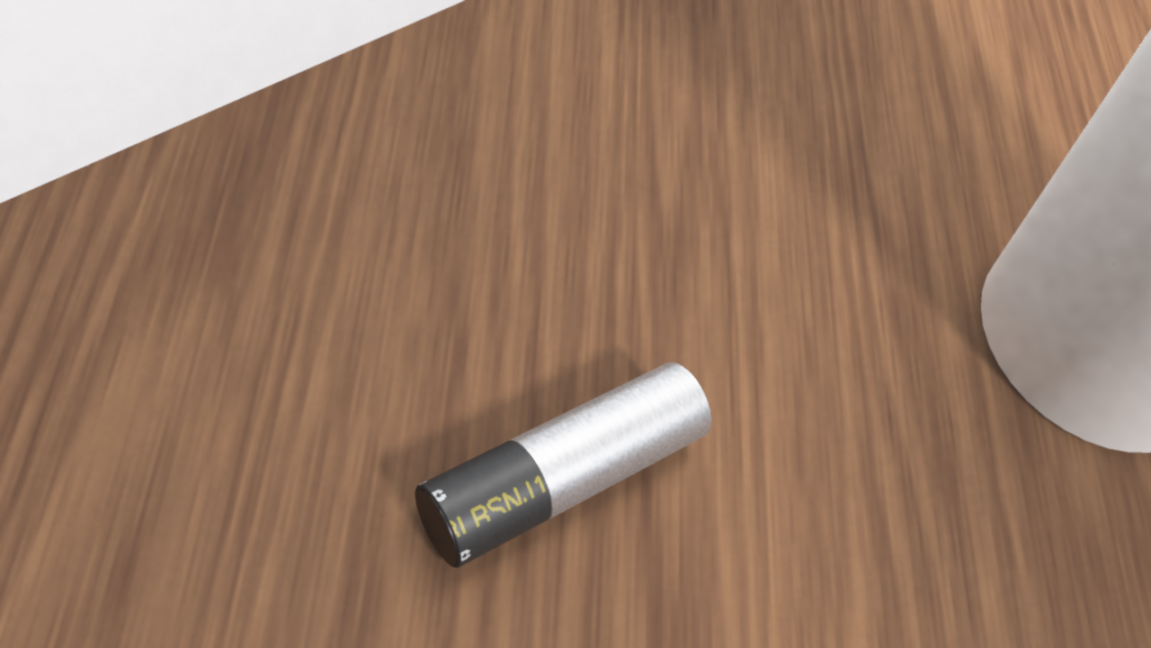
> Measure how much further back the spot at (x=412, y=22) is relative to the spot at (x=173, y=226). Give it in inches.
Approximately 1.5 in
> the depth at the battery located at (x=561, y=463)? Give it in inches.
Approximately 7.2 in
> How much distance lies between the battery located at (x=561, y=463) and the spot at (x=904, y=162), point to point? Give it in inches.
Approximately 4.6 in
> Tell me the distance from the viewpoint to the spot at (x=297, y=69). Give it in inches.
Approximately 9.1 in
